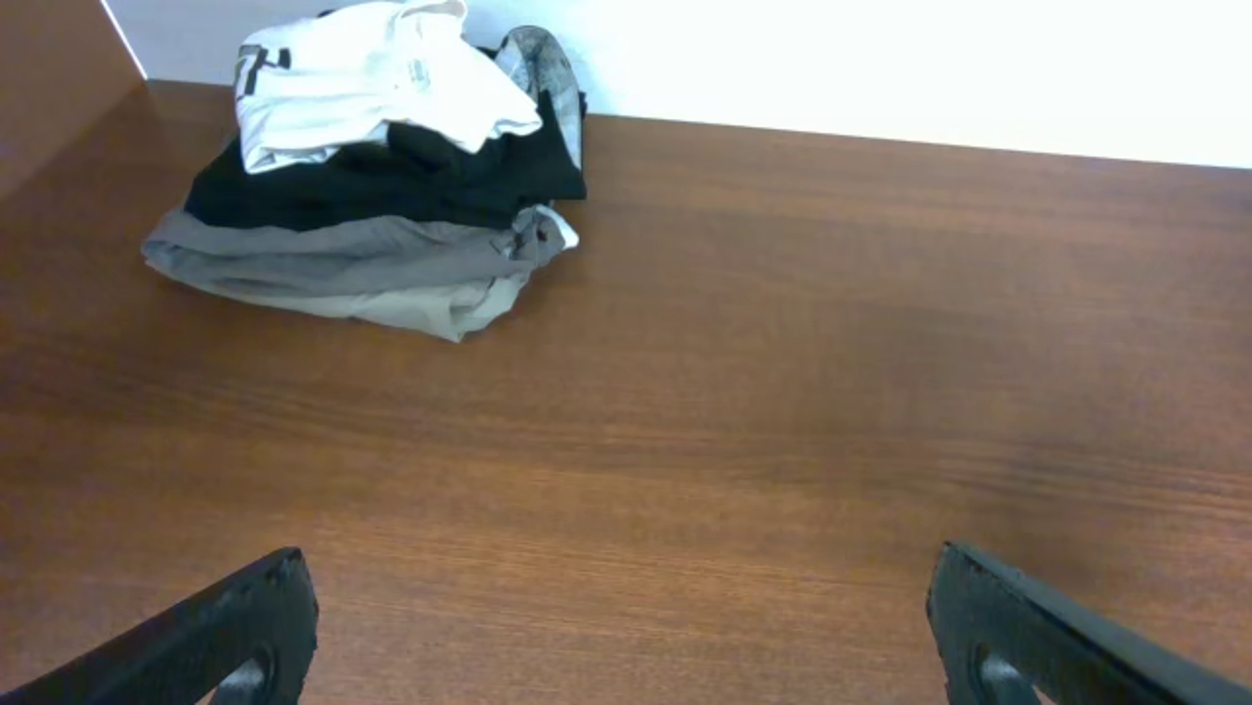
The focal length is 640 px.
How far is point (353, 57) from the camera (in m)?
0.529
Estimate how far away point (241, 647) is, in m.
0.077
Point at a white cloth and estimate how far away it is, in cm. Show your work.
Pixel: (366, 67)
Endpoints: (235, 94), (500, 69)
Apparent size = √((500 - 235)² + (94 - 69)²) = 266 px
Physical size ≈ 19.8 cm
Distance from the camera = focal length × physical size / apparent size = 640 × 19.8 / 266 = 47.6 cm
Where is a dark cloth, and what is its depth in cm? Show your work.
Pixel: (415, 179)
Endpoints: (189, 212), (568, 153)
Apparent size = √((568 - 189)² + (212 - 153)²) = 384 px
Physical size ≈ 27.1 cm
Distance from the camera = focal length × physical size / apparent size = 640 × 27.1 / 384 = 45.2 cm
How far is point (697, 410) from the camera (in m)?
0.435
